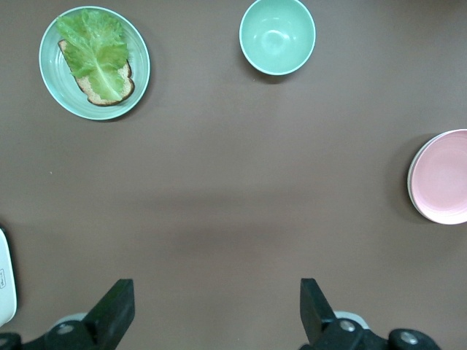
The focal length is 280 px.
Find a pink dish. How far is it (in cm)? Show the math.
Location: (441, 177)
Edges: (436, 135), (436, 222)
Apparent size = 222 - 135 = 87 px
Physical size: about 17.9 cm
Depth = focal length * physical size / apparent size = 280 * 17.9 / 87 = 57.6 cm
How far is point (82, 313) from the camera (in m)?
0.61
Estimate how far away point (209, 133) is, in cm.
56.7
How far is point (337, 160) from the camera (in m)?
0.58
